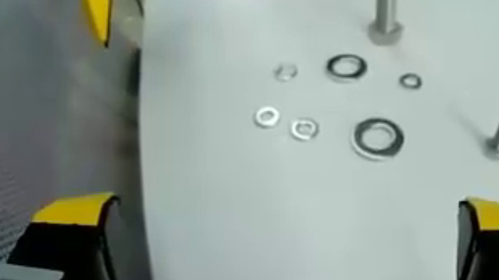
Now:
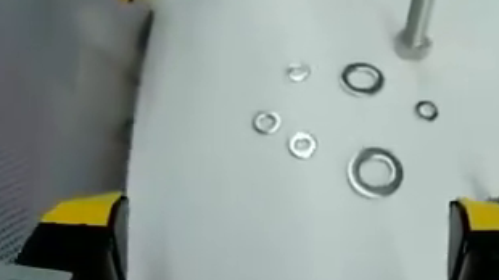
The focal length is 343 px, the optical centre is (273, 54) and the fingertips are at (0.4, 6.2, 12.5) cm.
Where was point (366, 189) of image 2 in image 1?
[370, 152]
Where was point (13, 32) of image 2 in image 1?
[13, 64]
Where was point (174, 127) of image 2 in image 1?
[178, 138]
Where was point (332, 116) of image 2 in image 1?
[325, 101]
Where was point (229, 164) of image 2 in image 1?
[237, 158]
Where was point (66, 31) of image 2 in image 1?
[57, 68]
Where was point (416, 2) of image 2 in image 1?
out of view
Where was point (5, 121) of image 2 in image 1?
[11, 144]
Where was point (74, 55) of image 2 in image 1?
[66, 91]
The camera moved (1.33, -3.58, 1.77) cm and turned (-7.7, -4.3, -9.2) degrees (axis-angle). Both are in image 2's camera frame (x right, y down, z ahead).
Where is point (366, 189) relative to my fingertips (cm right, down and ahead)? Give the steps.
Match in image 1: (370, 152)
Lens distortion: large, but it mostly cancels out here
Corrected for the turn = (370, 152) rotated by (7.7, 4.3, 9.2) degrees = (382, 121)
Shift in y = 121 - 189 = -68 px
Pixels from centre = 121 - 54 = 67 px
Depth = (focal length * move down - pixels from centre * move ahead) / shift = (343 * (-3.58) - 67 * 1.77) / (-68) = (-1227.94 - 118.59) / (-68) = -1346.53 / (-68) = 19.8 cm
Right of the camera ~ 5.8 cm
Down from the camera ~ 8.5 cm
From the fingertips = (right, down, depth) - fingertips = (5.8, 8.5, 19.8) - (0.4, 6.2, 12.5) = (5.4, 2.3, 7.3) cm
Would the fingertips close on that exact spot? no
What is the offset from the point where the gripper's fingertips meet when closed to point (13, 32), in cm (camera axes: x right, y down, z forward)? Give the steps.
Match in image 1: (13, 64)
Lens distortion: too large to triangulate
Estimated depth ~ 18.7 cm
Right of the camera ~ -18.1 cm
Down from the camera ~ -1.5 cm
From the fingertips = (right, down, depth) - fingertips = (-18.1, -1.5, 18.7) - (0.4, 6.2, 12.5) = (-18.5, -7.7, 6.2) cm
Would the fingertips close on that exact spot? no
